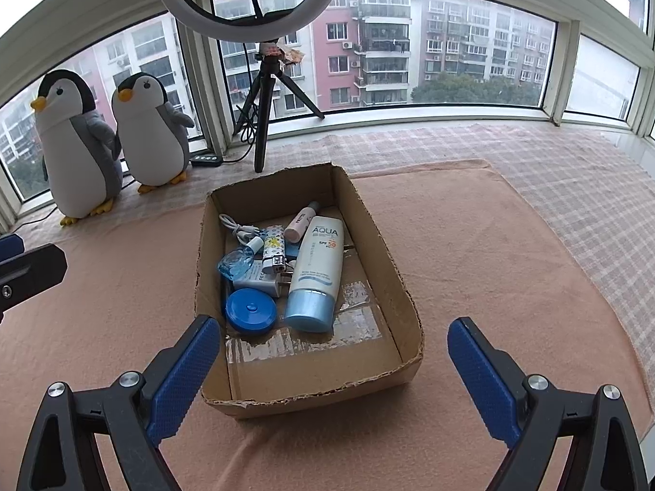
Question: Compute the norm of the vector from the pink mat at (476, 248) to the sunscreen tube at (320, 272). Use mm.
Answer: approximately 195 mm

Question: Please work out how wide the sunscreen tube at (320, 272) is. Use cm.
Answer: approximately 4.5 cm

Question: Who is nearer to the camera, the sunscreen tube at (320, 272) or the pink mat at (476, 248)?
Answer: the sunscreen tube

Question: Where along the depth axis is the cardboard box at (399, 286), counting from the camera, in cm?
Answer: approximately 23.4 cm

